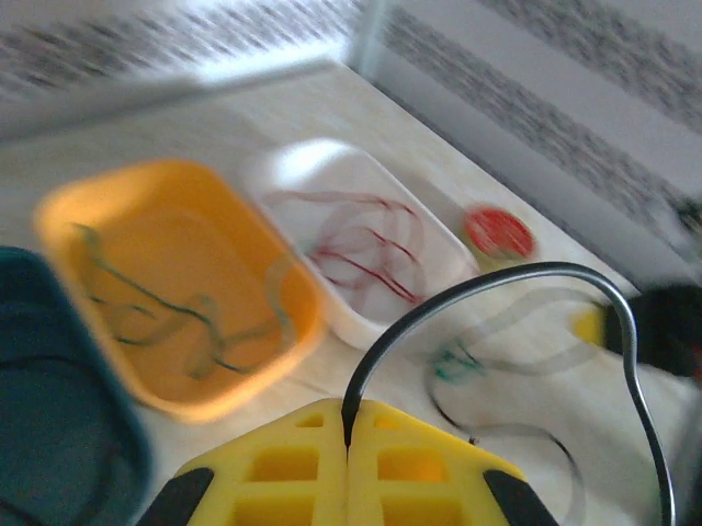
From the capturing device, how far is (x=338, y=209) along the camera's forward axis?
0.53 m

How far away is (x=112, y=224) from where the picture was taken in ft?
1.40

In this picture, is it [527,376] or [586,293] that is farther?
[586,293]

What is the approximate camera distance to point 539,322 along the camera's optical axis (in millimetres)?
498

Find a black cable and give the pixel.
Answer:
[461,287]

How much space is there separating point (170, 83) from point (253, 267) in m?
0.34

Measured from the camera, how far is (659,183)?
569 mm

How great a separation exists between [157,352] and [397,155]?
0.43 m

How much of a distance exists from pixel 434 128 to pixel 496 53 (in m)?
0.17

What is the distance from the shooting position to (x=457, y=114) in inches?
28.90

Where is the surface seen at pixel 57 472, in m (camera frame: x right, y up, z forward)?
(-0.199, -0.144, 0.297)

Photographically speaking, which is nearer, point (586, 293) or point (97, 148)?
point (97, 148)

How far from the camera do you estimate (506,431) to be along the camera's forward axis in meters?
0.40

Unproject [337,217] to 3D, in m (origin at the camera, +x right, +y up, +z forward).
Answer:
(-0.008, 0.059, 0.518)

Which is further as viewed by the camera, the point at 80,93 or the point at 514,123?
the point at 514,123

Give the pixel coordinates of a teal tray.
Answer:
(100, 374)

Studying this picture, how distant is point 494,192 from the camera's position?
637 mm

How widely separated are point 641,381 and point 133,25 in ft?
2.35

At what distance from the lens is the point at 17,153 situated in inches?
18.39
